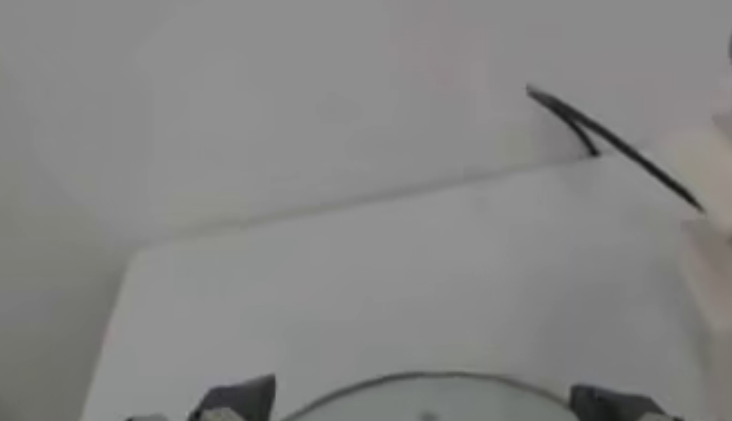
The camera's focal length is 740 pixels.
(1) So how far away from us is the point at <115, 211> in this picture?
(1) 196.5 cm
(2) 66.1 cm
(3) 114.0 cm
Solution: 2
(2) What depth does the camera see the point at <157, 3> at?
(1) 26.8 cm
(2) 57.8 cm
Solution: 2
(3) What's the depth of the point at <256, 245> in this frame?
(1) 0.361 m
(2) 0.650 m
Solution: 2
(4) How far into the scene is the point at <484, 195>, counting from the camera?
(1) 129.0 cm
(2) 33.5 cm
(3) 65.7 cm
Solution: 3
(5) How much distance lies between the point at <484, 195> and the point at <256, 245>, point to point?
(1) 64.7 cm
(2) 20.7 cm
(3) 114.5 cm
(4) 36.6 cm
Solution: 2
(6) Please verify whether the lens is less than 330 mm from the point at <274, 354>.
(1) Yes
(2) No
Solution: 2
